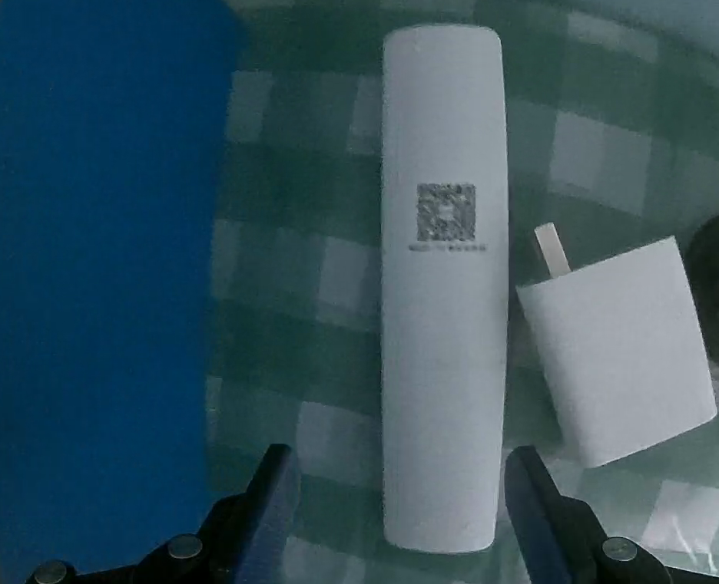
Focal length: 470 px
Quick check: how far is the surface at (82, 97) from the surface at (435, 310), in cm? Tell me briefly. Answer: Going straight from the surface at (82, 97) to the surface at (435, 310) covers 12.1 centimetres.
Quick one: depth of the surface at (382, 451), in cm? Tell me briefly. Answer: The distance from the camera to the surface at (382, 451) is 16.4 centimetres.
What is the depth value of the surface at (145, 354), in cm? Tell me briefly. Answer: Relative to the camera, the surface at (145, 354) sits at a depth of 14.3 centimetres.
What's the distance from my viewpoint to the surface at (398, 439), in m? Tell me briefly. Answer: Along the camera's viewing axis, the surface at (398, 439) is 0.153 metres out.
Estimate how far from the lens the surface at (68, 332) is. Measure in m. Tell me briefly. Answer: Relative to the camera, the surface at (68, 332) sits at a depth of 0.110 metres.
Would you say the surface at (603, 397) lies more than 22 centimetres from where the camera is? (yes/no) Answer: No
